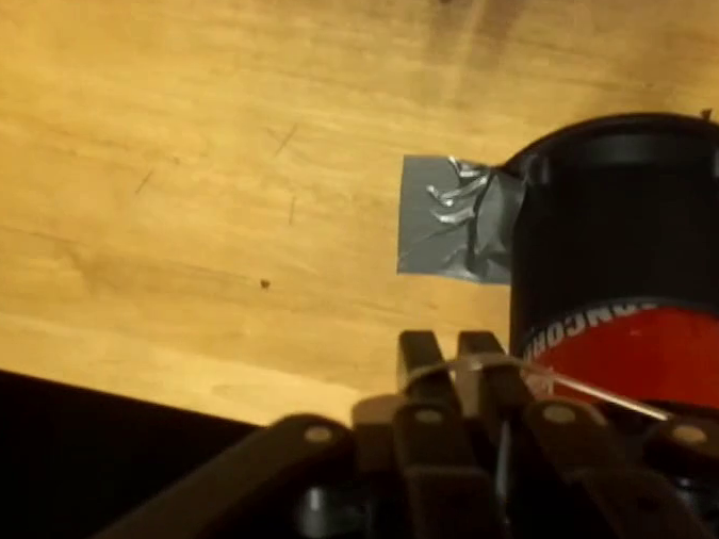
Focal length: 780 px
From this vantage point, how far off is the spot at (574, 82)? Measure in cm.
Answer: Roughly 25.7 cm.
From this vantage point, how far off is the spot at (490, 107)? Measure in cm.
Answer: Roughly 26.8 cm.
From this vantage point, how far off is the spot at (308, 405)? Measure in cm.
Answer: Roughly 44.0 cm.
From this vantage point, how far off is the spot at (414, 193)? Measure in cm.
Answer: Roughly 30.3 cm.
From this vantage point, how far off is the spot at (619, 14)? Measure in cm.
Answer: Roughly 23.6 cm.
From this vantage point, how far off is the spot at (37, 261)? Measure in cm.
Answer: Roughly 36.9 cm.
